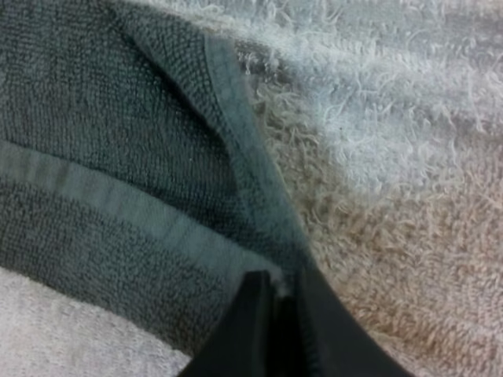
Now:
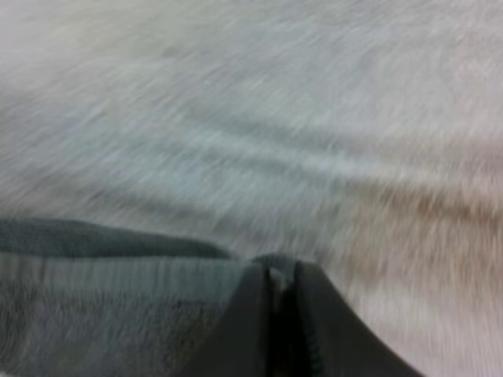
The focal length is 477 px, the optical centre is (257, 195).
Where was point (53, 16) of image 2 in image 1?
out of view
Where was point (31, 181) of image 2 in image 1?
out of view
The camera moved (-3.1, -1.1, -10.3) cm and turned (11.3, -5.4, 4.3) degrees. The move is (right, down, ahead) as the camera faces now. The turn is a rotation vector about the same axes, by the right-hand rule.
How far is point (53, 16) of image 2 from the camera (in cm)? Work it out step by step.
Same point in image 1: out of view, so can't triangulate
Depth by eye ≈ 35.7 cm
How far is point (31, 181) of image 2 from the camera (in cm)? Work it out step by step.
Same point in image 1: out of view, so can't triangulate
Depth by eye ≈ 35.2 cm
